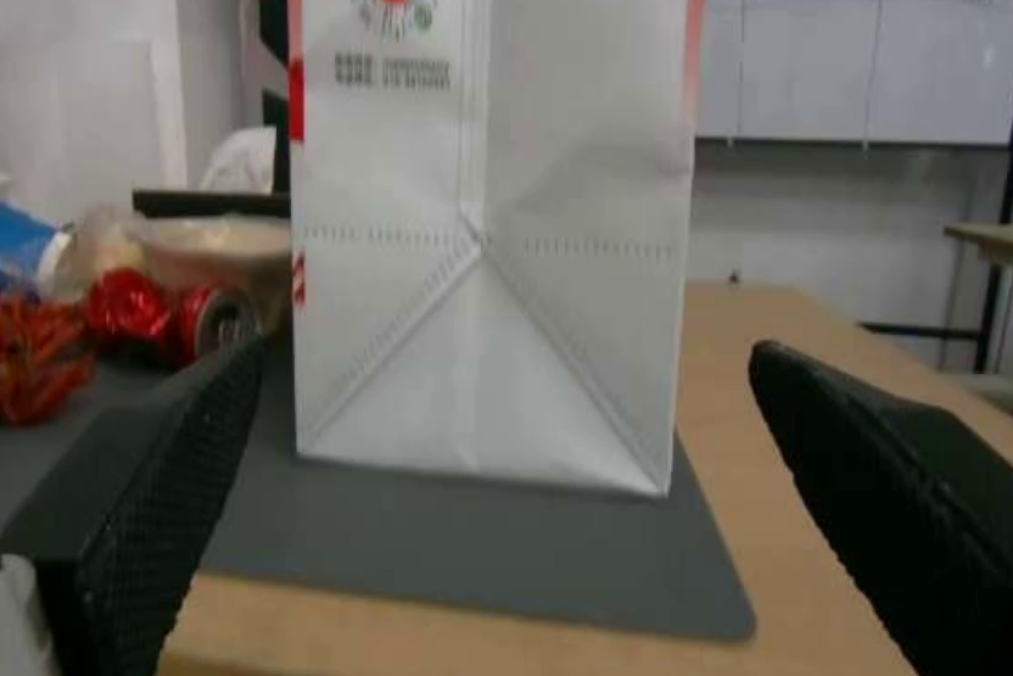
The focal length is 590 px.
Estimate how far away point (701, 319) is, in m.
0.625
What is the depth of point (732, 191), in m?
2.741
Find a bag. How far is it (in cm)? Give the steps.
Location: (488, 190)
Endpoints: (291, 191), (690, 191)
Apparent span = 690 - 291 = 399 px
Real span ≈ 18.9 cm
Depth = focal length · real span / apparent span = 590 · 18.9 / 399 = 27.9 cm
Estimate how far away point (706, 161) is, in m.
2.703
